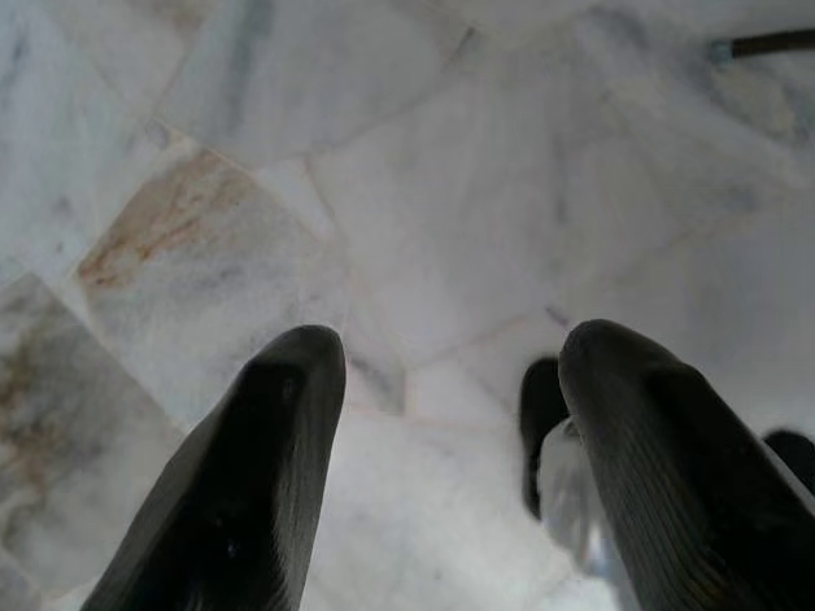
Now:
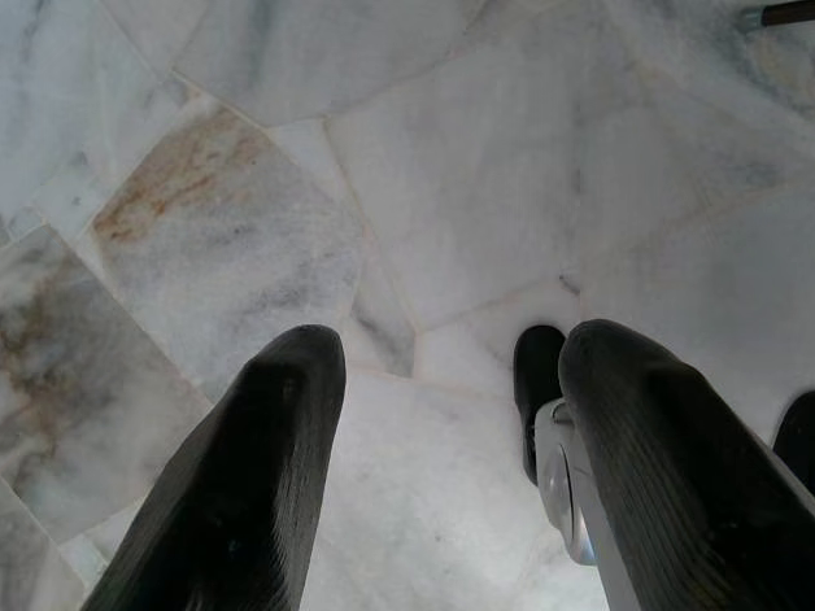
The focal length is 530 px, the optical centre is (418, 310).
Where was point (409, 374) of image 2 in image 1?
[401, 411]
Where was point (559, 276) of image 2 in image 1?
[547, 308]
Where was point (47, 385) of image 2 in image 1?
[35, 436]
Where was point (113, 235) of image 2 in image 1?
[98, 281]
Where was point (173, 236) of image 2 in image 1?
[159, 281]
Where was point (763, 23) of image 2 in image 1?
[733, 55]
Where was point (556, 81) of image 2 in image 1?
[535, 114]
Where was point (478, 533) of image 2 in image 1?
[478, 569]
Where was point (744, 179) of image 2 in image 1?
[724, 206]
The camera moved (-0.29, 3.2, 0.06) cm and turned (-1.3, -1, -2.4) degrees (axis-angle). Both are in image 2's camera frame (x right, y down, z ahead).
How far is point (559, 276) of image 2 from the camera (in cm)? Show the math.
Match in image 1: (547, 308)
Lens distortion: small
Corrected for the turn = (547, 308) rotated by (1.3, 1, 2.4) degrees = (557, 302)
Shift in y = 302 - 276 = 26 px
Pixels from centre = 302 - 310 = -8 px
Depth = (focal length * move down - pixels from centre * move ahead) / shift = (530 * 3.2 - (-8) * 0.06) / 26 = (1696 - (-0.48)) / 26 = 1696.48 / 26 = 65.2 cm
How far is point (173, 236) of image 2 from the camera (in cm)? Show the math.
Match in image 1: (159, 281)
Lens distortion: small
Corrected for the turn = (159, 281) rotated by (1.3, 1, 2.4) degrees = (172, 259)
Shift in y = 259 - 236 = 23 px
Pixels from centre = 259 - 310 = -51 px
Depth = (focal length * move down - pixels from centre * move ahead) / shift = (530 * 3.2 - (-51) * 0.06) / 23 = (1696 - (-3.06)) / 23 = 1699.06 / 23 = 73.9 cm
